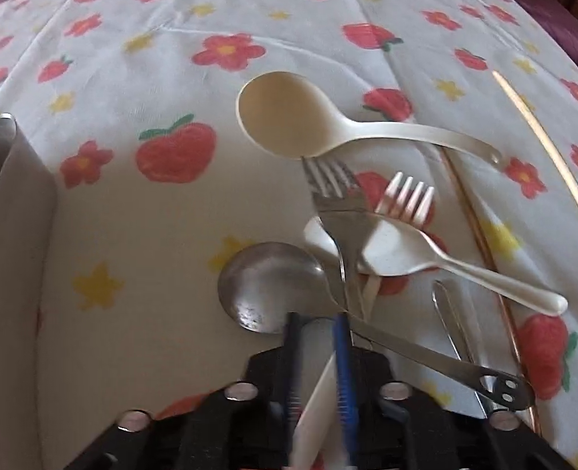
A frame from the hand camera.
What distance is pixel (254, 379) from the camera at (millimeters)? Roughly is fine. -> 89mm
What distance is pixel (149, 247) from the camera at (millimeters)? Roughly is fine. -> 165mm
What distance is pixel (161, 158) from the camera at (millimeters)? Roughly is fine. -> 191mm
What distance is pixel (134, 239) from the camera at (millimeters)? Roughly is fine. -> 166mm
What distance is pixel (421, 344) from the camera at (millimeters)? Roughly is fine. -> 148mm
What distance is pixel (264, 89) from the camera at (millimeters)? Roughly is fine. -> 182mm
Straight-line distance, pixel (425, 239) to pixel (161, 158) (millimeters)? Roughly is fine. -> 149mm
